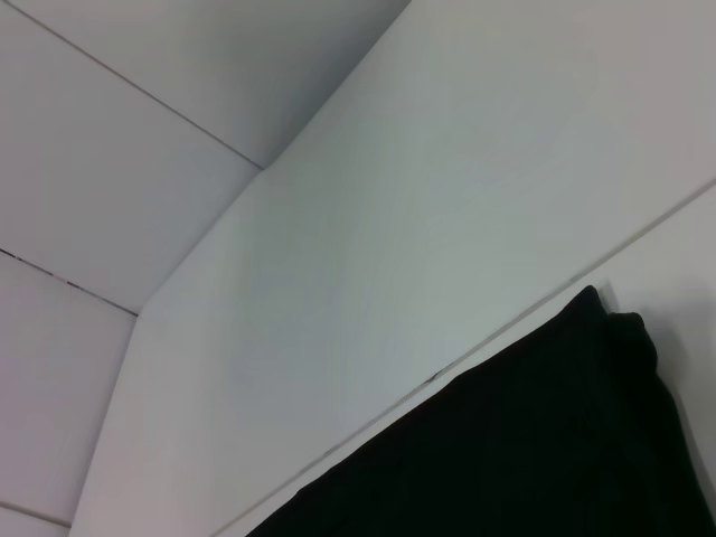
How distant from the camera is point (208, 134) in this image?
944 millimetres

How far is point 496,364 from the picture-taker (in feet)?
1.28

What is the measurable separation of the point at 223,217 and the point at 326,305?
0.47 m

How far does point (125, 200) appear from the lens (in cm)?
101.3

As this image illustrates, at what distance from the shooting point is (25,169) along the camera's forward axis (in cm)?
95.9

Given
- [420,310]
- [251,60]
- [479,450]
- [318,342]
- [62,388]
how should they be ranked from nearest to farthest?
[479,450] < [420,310] < [318,342] < [251,60] < [62,388]

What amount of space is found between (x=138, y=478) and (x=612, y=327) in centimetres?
63.9

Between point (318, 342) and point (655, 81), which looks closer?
point (655, 81)

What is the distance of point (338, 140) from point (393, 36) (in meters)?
0.15

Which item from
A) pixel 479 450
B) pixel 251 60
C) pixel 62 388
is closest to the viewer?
pixel 479 450

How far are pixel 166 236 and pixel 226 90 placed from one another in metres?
0.28

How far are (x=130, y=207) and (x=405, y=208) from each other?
586 mm

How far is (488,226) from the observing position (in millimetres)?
470

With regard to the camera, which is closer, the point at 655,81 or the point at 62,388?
the point at 655,81

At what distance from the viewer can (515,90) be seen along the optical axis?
0.53 metres

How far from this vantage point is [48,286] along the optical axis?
1.09 meters

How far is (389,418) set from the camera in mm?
455

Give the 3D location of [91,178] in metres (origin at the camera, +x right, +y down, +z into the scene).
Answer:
(-0.392, -0.133, 0.979)

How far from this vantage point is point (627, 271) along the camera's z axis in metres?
0.35

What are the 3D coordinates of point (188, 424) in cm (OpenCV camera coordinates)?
(-19.4, 16.9, 75.0)

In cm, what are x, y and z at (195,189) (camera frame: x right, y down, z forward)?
(-25.1, -12.1, 101.0)

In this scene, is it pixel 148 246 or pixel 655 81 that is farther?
pixel 148 246

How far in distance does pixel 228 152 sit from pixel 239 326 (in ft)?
1.02
